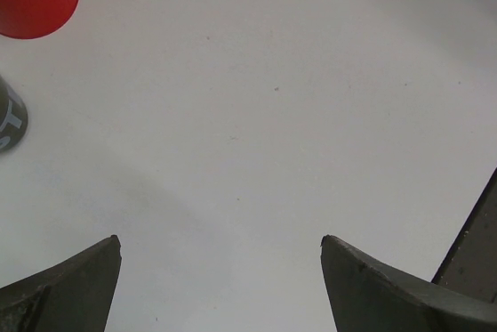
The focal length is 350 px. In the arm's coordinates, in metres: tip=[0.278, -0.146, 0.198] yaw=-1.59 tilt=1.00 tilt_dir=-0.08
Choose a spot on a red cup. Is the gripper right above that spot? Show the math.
Red cup: at (20, 13)
Spot straight below the gripper: (205, 246)
Error right in the image ≈ -0.164 m
Error up in the image ≈ 0.202 m
Image right, in the arm's axes = (cos(yaw), sin(yaw)) = (cos(-1.59), sin(-1.59)) = (-0.019, -1.000)
Image up, in the arm's axes = (-sin(yaw), cos(yaw)) = (1.000, -0.019)
Move = error right * image right + error up * image up = -0.164 * (-0.019, -1.000) + 0.202 * (1.000, -0.019) = (0.205, 0.160) m
Target = tip + move = (0.278, -0.146) + (0.205, 0.160) = (0.483, 0.014) m
Length of the move = sqrt(0.205^2 + 0.160^2) = 0.260 m
Lined up (within 0.02 m)? 0.260 >= 0.02, so no
